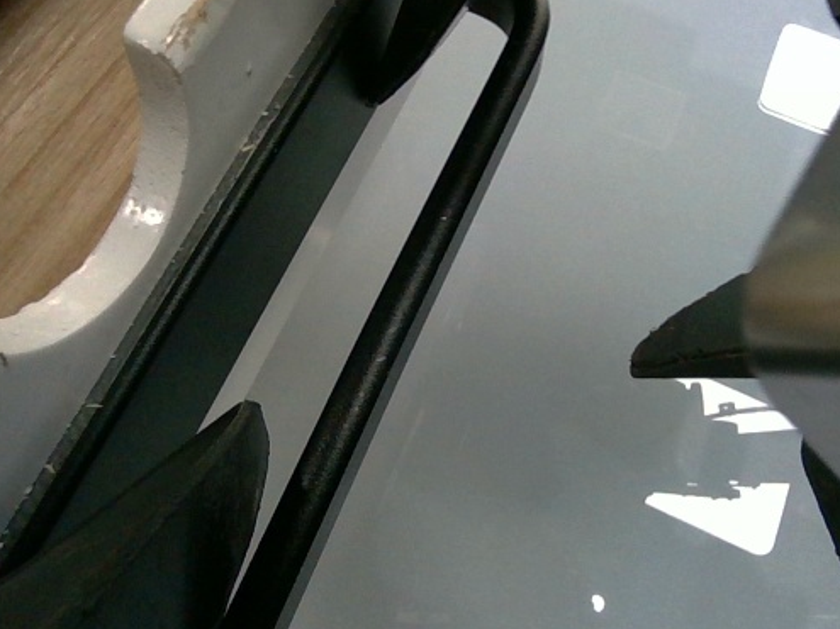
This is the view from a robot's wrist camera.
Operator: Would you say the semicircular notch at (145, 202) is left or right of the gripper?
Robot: Going by the photo, left.
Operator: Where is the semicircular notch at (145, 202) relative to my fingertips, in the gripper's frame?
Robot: Move the gripper 53 mm left, 33 mm up and 8 mm forward.
